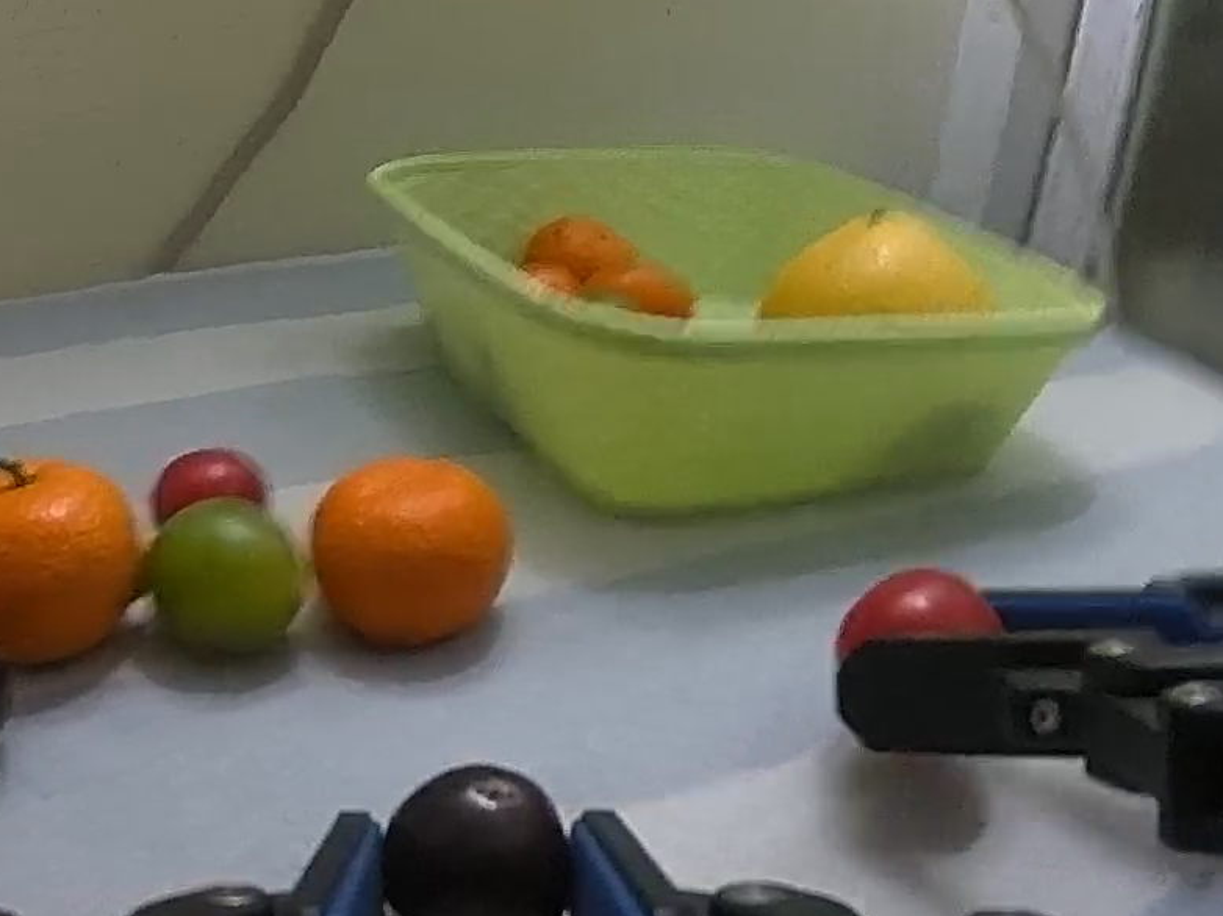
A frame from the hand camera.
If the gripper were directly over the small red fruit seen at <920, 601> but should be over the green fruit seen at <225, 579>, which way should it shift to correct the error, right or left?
Left
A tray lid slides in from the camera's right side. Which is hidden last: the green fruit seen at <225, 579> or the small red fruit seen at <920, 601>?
The green fruit
